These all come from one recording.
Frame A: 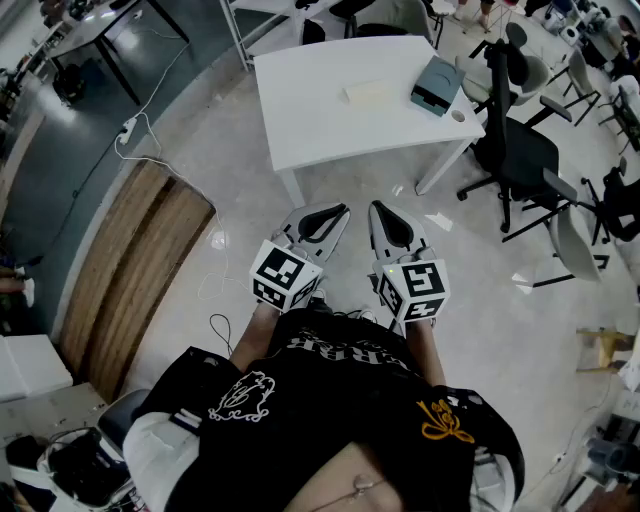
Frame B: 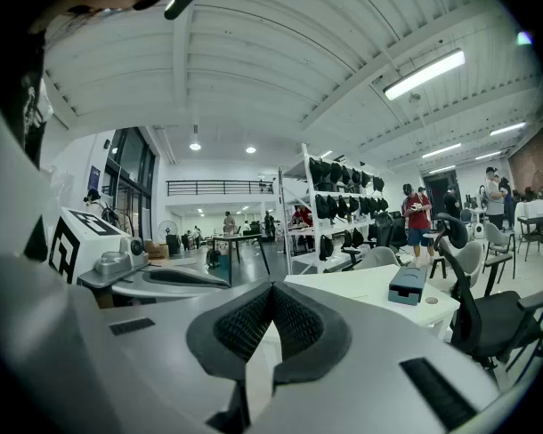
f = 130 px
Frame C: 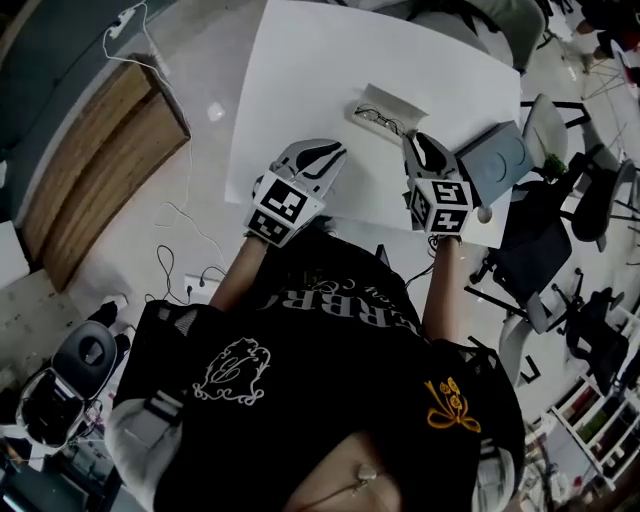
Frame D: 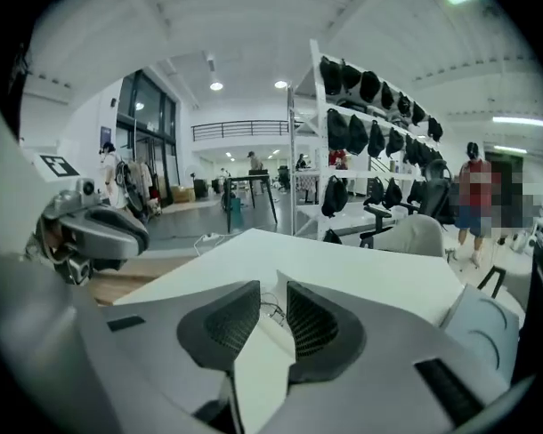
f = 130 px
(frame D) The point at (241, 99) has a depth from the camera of 17 ft.
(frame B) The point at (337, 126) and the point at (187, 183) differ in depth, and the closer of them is the point at (337, 126).
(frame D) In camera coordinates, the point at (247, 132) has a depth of 19 ft.
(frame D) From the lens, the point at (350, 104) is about 3 ft away.
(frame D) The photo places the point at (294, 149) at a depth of 4 ft.
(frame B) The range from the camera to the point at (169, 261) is 12 ft.
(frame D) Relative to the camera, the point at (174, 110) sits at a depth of 15 ft.
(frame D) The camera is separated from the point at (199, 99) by 16 ft.
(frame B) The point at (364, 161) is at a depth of 12 ft.
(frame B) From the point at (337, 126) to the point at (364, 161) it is 7 ft.
